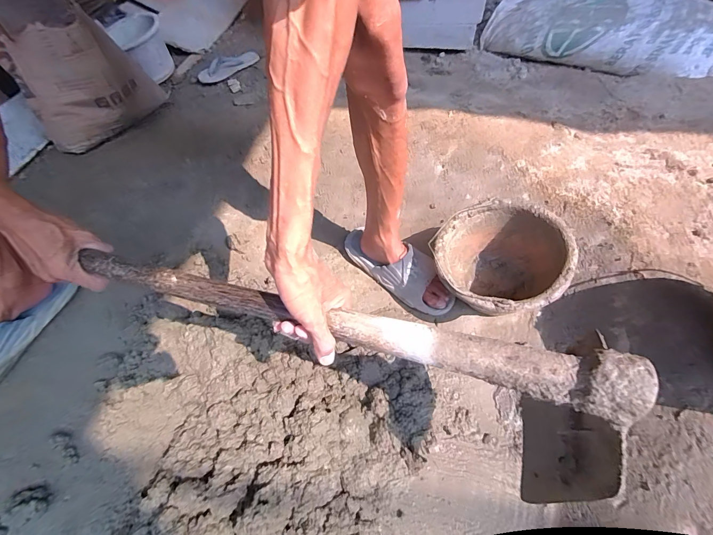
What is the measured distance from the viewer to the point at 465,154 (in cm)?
89.7

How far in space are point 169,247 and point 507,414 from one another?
2.888 ft

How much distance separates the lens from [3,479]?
0.546 m

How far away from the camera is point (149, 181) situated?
991 mm

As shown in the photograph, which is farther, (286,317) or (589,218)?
(589,218)

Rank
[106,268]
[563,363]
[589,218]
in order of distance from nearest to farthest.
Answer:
[563,363] → [106,268] → [589,218]

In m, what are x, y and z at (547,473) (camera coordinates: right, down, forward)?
(0.225, 0.243, 0.392)

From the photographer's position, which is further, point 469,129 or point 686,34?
point 686,34

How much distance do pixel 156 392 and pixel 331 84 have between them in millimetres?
659

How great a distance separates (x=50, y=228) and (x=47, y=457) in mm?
415

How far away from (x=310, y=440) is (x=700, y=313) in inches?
29.34

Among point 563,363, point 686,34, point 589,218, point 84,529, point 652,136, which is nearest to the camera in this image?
point 563,363

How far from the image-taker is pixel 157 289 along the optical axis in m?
0.439

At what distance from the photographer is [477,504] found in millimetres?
565

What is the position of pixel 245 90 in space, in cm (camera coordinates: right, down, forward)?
(-42.1, -66.9, 126.2)

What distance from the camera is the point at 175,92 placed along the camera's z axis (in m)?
1.309

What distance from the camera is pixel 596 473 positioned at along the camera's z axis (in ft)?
1.056

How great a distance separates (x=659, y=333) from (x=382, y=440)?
55.9 centimetres

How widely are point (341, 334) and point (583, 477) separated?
28.7 cm

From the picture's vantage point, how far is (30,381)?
63.9cm

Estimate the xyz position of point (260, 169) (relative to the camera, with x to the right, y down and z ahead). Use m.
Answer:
(-0.279, -0.286, 0.973)

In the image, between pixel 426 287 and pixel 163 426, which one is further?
pixel 426 287

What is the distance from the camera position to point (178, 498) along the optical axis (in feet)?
1.622
